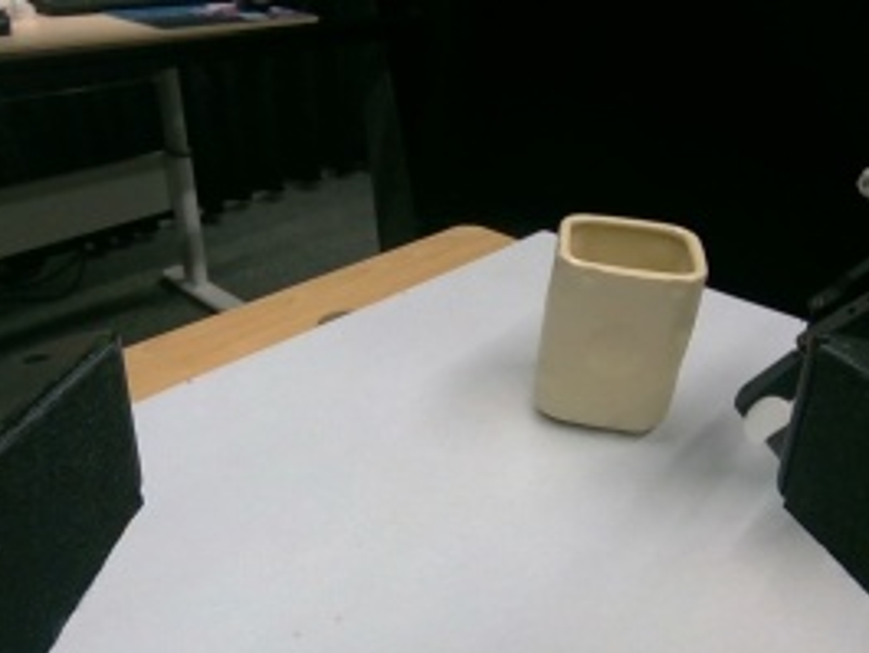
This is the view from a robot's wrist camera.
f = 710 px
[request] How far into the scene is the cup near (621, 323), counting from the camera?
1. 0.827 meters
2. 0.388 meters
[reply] 2
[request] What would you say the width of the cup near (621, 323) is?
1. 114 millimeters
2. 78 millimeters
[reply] 2
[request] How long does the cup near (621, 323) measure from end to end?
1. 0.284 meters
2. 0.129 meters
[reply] 2
